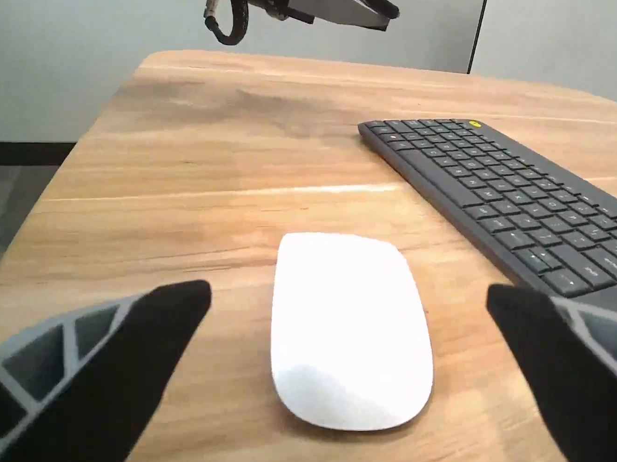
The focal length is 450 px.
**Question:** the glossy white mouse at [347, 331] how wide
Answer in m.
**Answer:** approx. 0.061 m

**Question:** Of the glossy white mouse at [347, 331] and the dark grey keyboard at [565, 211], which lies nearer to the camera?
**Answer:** the glossy white mouse

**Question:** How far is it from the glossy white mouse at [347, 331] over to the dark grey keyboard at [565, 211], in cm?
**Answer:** approx. 18.4 cm

